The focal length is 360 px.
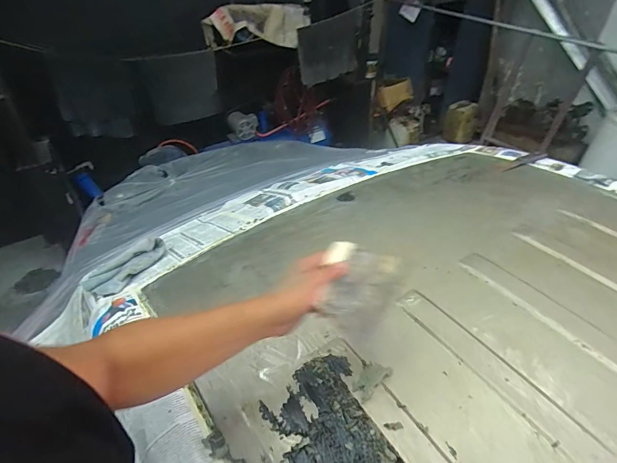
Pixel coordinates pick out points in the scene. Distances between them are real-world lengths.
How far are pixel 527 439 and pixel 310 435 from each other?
9.87 inches

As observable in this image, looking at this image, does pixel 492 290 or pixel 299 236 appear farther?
pixel 299 236

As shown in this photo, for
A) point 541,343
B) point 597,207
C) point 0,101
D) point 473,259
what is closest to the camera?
point 541,343

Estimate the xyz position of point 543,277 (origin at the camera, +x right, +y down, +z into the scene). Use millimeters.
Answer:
(395, 77, 596)

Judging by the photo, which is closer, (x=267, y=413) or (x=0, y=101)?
(x=267, y=413)

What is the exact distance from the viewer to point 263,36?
250.7 cm

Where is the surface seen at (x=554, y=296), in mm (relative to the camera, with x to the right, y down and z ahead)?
(392, 103, 566)

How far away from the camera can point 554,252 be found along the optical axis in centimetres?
64.3

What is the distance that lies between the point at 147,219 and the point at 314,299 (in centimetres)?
123.8

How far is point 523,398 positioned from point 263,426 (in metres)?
0.327

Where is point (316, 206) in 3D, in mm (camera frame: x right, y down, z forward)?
(21, -64, 911)

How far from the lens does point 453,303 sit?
1.838 feet

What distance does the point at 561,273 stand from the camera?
59.9 centimetres

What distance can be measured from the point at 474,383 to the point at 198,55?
2.391 meters

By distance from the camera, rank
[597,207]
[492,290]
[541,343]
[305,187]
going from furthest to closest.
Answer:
[305,187] → [597,207] → [492,290] → [541,343]

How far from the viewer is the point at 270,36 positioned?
2.543 meters

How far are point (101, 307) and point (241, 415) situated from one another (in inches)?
17.02

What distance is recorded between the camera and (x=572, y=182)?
868mm

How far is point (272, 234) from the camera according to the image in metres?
0.816

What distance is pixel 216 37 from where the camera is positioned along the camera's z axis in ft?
8.366

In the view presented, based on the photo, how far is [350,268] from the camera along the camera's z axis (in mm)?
479

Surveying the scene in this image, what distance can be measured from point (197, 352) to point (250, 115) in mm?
2611

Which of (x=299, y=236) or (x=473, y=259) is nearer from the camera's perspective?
(x=473, y=259)
